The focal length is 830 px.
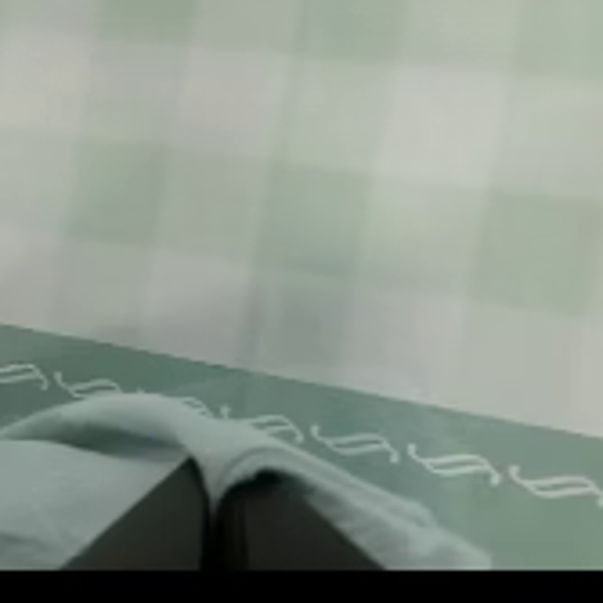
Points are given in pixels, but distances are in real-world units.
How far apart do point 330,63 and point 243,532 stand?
220mm

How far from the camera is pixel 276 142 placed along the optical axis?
32.4 cm

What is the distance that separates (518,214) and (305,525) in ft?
0.628

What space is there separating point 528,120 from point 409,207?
51 mm

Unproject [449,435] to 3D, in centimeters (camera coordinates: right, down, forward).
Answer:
(5.3, 4.9, 30.8)

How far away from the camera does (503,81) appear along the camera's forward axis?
31.2cm

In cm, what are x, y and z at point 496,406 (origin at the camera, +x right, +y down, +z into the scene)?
(6.9, 3.8, 30.6)

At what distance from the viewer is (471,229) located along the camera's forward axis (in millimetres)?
311

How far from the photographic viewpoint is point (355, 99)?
1.050 feet

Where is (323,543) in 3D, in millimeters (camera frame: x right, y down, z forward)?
(4, 41, 141)

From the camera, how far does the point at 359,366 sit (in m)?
0.315

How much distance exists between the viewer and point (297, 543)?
0.140 meters

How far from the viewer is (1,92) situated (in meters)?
0.343

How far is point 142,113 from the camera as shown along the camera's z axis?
1.093ft

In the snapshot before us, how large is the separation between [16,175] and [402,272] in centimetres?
16.5

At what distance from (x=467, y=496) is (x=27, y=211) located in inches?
8.19

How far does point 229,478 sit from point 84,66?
225 millimetres

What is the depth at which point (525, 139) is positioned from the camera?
1.016 feet
